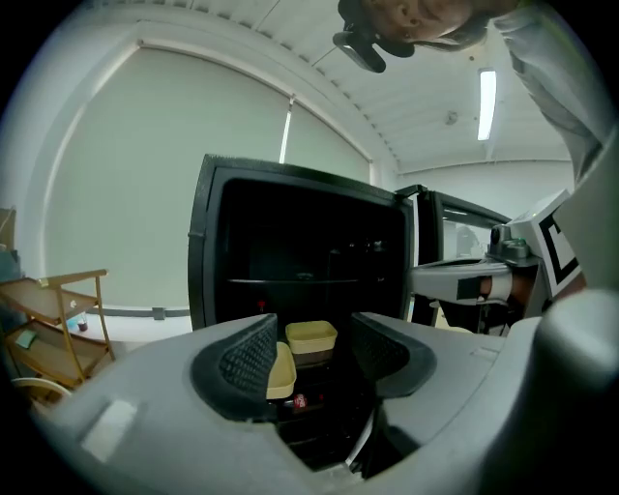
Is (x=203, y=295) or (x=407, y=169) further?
(x=407, y=169)

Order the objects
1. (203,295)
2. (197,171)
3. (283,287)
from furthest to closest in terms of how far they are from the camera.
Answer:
1. (197,171)
2. (283,287)
3. (203,295)

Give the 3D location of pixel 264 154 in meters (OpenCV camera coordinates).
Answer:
(-0.386, -0.770, 1.069)

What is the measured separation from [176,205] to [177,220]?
0.098 meters

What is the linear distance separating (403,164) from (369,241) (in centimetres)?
344.8

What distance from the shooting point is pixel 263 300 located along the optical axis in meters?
0.455

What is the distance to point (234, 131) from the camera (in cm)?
88.1

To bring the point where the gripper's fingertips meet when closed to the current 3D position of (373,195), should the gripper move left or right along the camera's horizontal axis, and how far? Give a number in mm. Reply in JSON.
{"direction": "right", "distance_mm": 101}

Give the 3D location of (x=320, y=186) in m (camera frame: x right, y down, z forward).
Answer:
(0.014, -0.088, 0.202)

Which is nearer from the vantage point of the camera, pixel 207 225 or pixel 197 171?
pixel 207 225

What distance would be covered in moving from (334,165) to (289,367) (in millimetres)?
1910

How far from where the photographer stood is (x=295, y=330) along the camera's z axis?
1.623ft

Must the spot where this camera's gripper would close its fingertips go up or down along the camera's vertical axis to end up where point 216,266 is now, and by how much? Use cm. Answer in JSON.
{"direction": "up", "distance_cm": 2.9}

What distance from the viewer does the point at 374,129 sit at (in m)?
1.881

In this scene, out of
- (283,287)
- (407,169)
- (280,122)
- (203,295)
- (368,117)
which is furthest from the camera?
(407,169)

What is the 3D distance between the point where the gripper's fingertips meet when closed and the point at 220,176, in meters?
0.190

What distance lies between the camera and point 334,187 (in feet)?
0.687

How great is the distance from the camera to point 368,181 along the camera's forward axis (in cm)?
226.5

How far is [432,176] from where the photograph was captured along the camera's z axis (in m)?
2.276

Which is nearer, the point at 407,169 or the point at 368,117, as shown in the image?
the point at 368,117

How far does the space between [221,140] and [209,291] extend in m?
1.196

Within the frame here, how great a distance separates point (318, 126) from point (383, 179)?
142.7cm

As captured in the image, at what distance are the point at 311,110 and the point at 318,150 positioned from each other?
1.762 ft

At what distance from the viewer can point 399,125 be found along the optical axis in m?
1.668

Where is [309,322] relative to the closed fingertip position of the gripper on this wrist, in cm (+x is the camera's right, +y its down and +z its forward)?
(-1.5, 23.7, 41.0)

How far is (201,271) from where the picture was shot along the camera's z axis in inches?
5.80

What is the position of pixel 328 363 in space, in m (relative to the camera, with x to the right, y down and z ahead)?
(0.053, 0.355, 0.373)
